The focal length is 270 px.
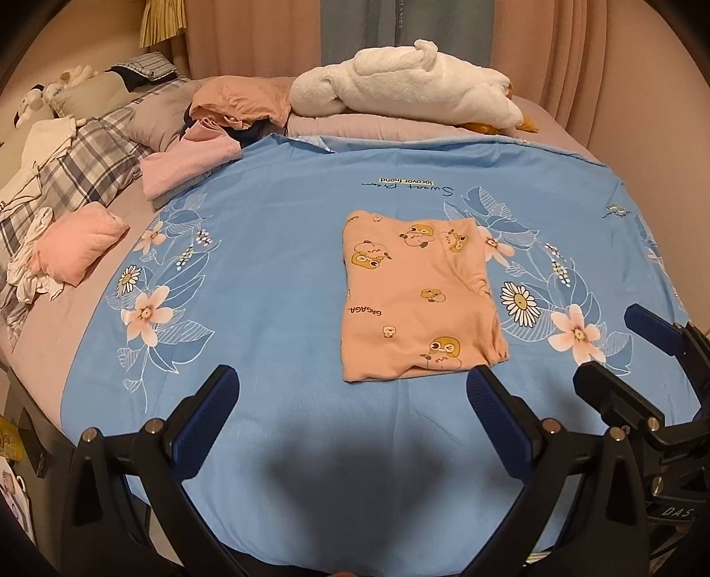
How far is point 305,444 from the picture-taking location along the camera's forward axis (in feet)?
0.704

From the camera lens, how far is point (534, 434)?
0.061 meters

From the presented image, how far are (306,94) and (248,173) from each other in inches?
10.03

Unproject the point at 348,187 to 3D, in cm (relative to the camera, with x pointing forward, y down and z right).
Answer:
(48.8, -19.5, -1.7)

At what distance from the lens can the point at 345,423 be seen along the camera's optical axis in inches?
8.97

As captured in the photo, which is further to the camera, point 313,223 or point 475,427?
point 313,223

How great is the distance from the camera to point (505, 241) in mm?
395

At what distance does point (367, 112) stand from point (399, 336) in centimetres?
58.9

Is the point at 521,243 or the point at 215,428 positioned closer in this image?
the point at 215,428

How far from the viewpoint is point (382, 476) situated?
196mm

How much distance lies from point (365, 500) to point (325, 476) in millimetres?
41

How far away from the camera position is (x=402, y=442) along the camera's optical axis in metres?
0.215

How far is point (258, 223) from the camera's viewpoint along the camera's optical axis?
0.422m

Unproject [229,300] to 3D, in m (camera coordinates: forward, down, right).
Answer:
(0.321, 0.013, -0.163)

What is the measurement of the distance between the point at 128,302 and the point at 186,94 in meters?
0.868

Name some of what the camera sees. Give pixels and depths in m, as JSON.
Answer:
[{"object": "blue floral bedsheet", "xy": [274, 249], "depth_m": 0.380}, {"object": "folded peach cartoon-print garment", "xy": [412, 301], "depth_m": 0.283}]

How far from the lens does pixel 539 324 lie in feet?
0.963

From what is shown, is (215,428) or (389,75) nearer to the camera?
(215,428)
